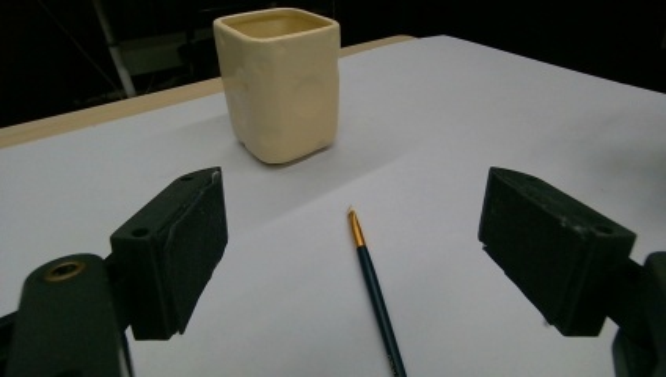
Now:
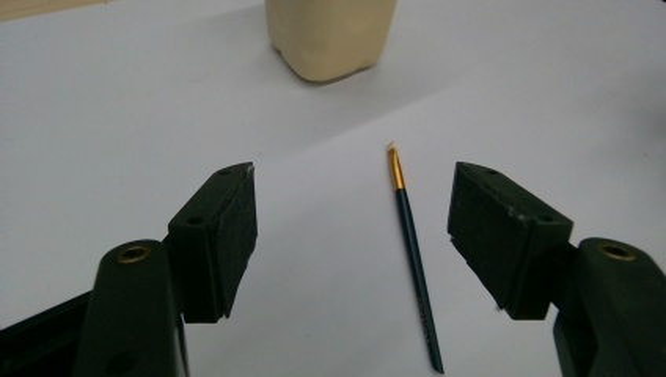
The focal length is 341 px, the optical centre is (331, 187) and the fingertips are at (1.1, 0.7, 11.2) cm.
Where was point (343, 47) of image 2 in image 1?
[296, 130]
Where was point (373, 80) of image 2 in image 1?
[331, 158]
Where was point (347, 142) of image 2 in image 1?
[308, 211]
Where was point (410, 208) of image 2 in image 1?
[372, 264]
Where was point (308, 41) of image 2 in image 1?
[263, 128]
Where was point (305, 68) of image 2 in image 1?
[265, 153]
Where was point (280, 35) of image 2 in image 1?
[241, 129]
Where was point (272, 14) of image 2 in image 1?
[233, 113]
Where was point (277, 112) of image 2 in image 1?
[240, 193]
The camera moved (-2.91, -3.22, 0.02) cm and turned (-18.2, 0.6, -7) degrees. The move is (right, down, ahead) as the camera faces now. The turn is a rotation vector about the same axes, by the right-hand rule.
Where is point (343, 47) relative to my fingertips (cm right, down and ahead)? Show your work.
Match in image 1: (296, 130)
Lens distortion: small
With the camera's turn undone = (296, 130) rotated by (18.2, -0.6, 7) degrees = (303, 3)
Parallax in y = 3 - 47 = -44 px
Pixels from centre = 3 - 187 = -184 px
Depth = (focal length * move down - pixels from centre * move ahead) / parallax = (341 * (-3.22) - (-184) * 0.02) / (-44) = (-1098.02 - (-3.68)) / (-44) = -1094.34 / (-44) = 24.9 cm
Right of the camera = (x - centre x) * depth / focal length = (343 - 331) * 24.9 / 341 = 0.9 cm
Down from the camera = (y - centre y) * depth / focal length = (47 - 187) * 24.9 / 341 = -10.2 cm
From the fingertips = (right, down, depth) - fingertips = (0.9, -10.2, 24.9) - (1.1, 0.7, 11.2) = (-0.2, -10.9, 13.7) cm
Is that point where the fingertips would close? no
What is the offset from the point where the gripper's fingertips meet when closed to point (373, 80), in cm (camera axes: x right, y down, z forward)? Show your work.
Match in image 1: (331, 158)
Lens distortion: small
With the camera's turn undone = (331, 158) rotated by (18.2, -0.6, 7) degrees = (338, 42)
Parallax in y = 42 - 80 = -38 px
Pixels from centre = 42 - 187 = -145 px
Depth = (focal length * move down - pixels from centre * move ahead) / parallax = (341 * (-3.22) - (-145) * 0.02) / (-38) = (-1098.02 - (-2.9)) / (-38) = -1095.12 / (-38) = 28.8 cm
Right of the camera = (x - centre x) * depth / focal length = (373 - 331) * 28.8 / 341 = 3.5 cm
Down from the camera = (y - centre y) * depth / focal length = (80 - 187) * 28.8 / 341 = -9.0 cm
From the fingertips = (right, down, depth) - fingertips = (3.5, -9.0, 28.8) - (1.1, 0.7, 11.2) = (2.4, -9.7, 17.6) cm
Is that point where the fingertips would close? no
